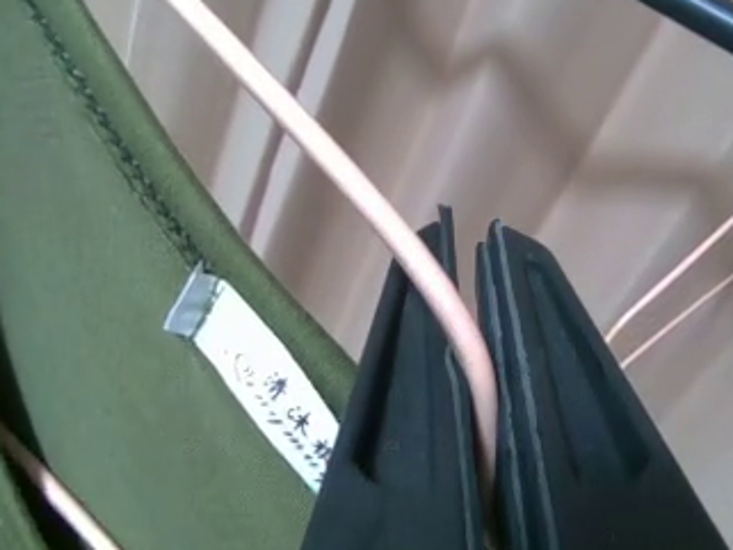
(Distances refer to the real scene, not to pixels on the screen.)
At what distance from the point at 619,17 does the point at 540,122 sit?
10.6 cm

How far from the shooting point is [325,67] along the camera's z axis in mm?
708

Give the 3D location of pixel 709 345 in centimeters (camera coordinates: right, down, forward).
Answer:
(29.1, 6.0, 60.4)

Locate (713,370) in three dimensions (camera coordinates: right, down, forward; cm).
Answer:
(29.8, 8.2, 60.9)

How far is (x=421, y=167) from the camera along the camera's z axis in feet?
2.29

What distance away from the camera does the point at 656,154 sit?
56.2 centimetres

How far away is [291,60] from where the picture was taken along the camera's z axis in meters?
0.73

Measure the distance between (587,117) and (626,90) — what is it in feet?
0.13

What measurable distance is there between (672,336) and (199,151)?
53.8 cm

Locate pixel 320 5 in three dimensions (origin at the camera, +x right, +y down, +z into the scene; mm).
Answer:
(-41, -255, 703)

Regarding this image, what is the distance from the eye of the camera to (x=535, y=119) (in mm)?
615

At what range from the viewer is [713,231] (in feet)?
1.86

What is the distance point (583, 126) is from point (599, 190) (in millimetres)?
55

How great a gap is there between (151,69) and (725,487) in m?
0.74

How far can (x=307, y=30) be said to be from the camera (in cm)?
71.6

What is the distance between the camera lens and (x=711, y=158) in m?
0.55

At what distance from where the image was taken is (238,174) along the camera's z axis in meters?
0.83

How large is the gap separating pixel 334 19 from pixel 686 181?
0.35 m
